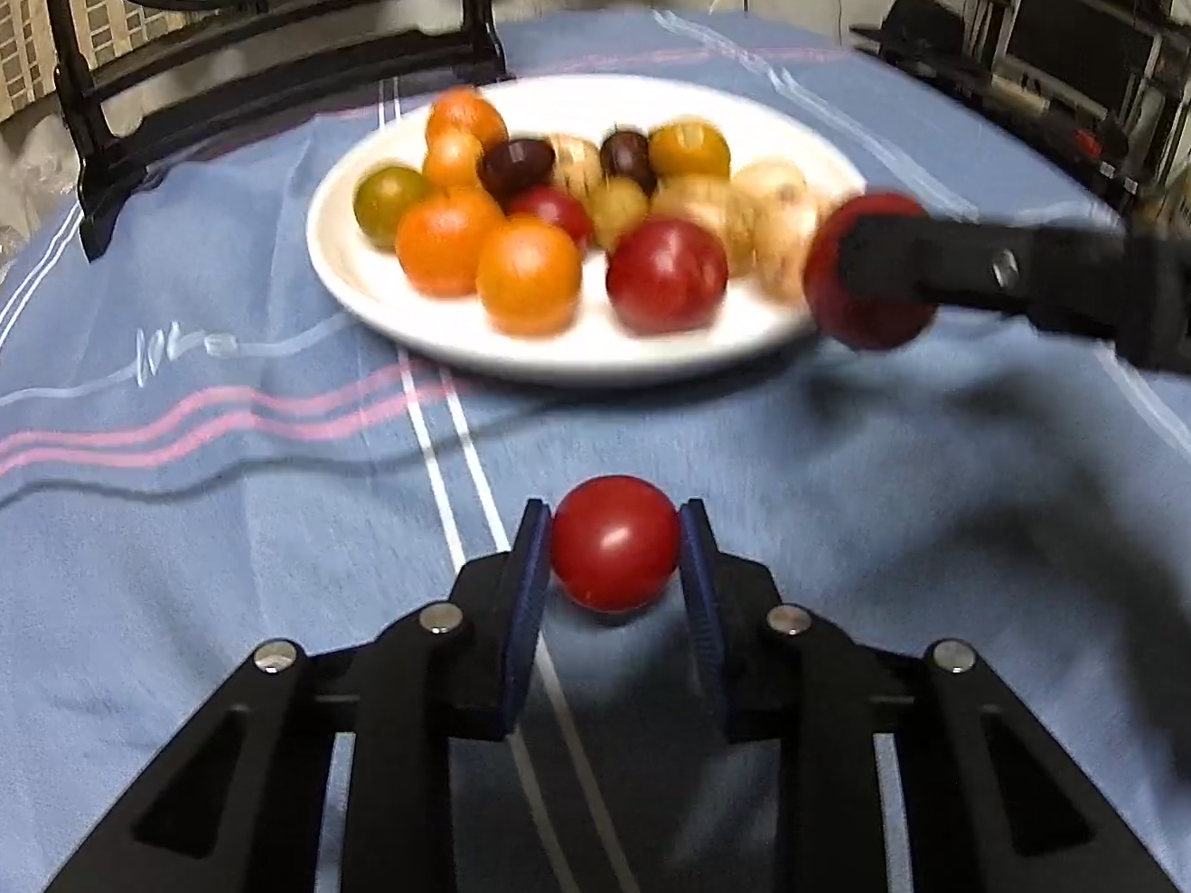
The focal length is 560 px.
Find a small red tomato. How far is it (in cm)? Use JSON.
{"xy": [614, 556], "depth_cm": 11.1}
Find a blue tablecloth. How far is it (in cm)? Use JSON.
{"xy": [159, 568], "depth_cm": 12.6}
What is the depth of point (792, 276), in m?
0.187
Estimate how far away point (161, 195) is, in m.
0.303
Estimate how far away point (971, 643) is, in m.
0.124
